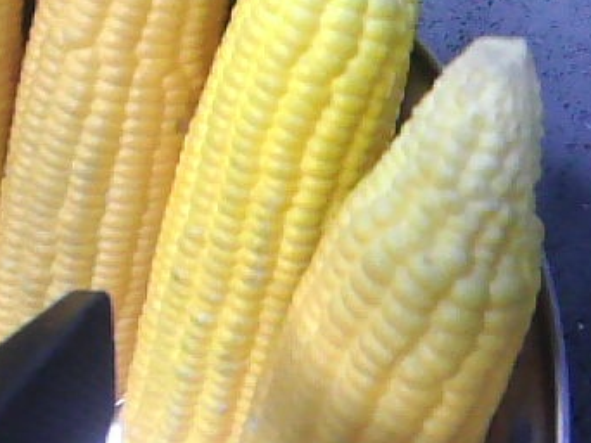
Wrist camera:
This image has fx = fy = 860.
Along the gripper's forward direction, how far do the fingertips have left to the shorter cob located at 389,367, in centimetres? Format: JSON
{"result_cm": 3.2}
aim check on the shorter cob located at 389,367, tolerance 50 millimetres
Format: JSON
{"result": true}
